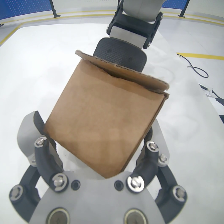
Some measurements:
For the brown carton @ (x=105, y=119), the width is 3.3 inches.
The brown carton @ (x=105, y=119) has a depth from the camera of 3.5 inches.
